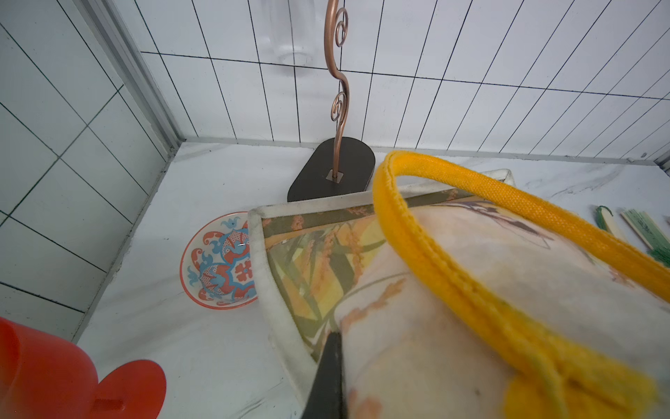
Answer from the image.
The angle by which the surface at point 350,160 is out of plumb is 90°.
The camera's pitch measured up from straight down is 37°.
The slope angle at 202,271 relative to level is 53°.
